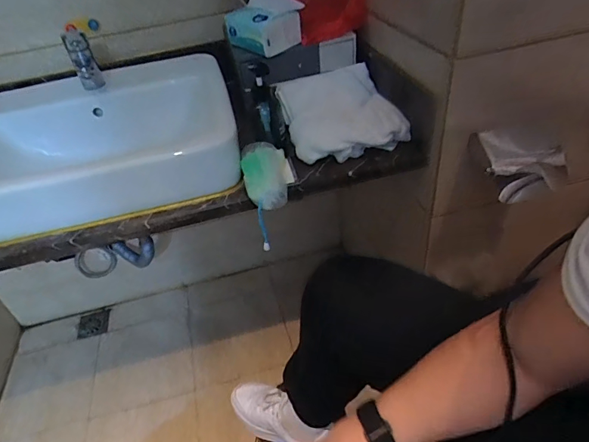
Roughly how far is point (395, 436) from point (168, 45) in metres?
0.968

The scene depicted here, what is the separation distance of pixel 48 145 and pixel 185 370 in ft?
2.365

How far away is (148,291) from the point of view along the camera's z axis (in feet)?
4.650

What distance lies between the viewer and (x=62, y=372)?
1.256m

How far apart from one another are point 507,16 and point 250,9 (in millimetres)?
471

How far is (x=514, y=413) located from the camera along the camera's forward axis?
41.2cm

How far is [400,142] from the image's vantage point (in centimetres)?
75.6

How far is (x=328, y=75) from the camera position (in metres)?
0.856

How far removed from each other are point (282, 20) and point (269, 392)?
746 mm

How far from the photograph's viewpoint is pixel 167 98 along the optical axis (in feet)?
2.832

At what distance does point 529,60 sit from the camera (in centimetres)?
66.0

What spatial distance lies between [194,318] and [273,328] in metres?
0.264

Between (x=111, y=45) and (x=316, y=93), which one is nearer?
(x=316, y=93)

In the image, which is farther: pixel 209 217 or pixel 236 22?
pixel 236 22

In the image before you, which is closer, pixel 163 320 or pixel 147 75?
pixel 147 75

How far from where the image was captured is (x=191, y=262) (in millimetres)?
1359

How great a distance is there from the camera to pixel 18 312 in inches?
52.63

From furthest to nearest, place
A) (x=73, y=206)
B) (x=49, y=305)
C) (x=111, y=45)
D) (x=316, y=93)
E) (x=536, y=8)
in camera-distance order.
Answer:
(x=49, y=305), (x=111, y=45), (x=316, y=93), (x=73, y=206), (x=536, y=8)

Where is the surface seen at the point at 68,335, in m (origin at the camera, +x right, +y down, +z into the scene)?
(-0.739, 0.374, 1.335)

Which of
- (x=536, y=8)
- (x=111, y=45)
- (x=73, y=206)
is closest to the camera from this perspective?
(x=536, y=8)

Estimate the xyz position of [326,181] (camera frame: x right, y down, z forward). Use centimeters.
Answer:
(5.5, -6.8, 72.1)

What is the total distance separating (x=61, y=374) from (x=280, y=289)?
73.8cm

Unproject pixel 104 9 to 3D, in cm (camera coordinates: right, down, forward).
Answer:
(-44.6, -49.3, 96.6)
